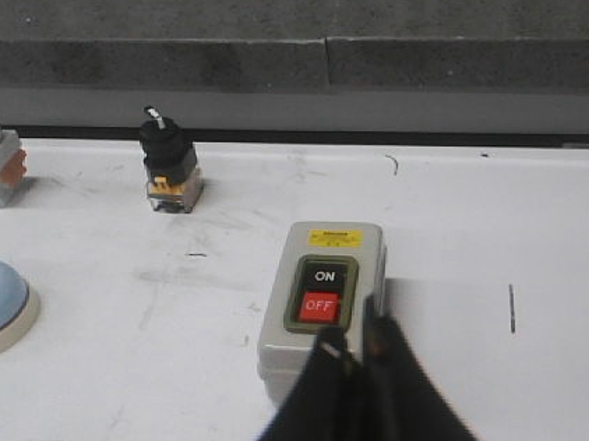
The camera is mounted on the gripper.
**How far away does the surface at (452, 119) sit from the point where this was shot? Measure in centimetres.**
52.7 cm.

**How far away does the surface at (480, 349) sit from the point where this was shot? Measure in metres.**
0.383 m.

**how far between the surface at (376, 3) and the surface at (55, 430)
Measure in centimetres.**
36.7 cm.

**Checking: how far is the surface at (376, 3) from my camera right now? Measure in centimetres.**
52.6 cm.

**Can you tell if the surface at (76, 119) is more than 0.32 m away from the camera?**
Yep.

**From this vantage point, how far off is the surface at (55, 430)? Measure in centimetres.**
37.8 cm.

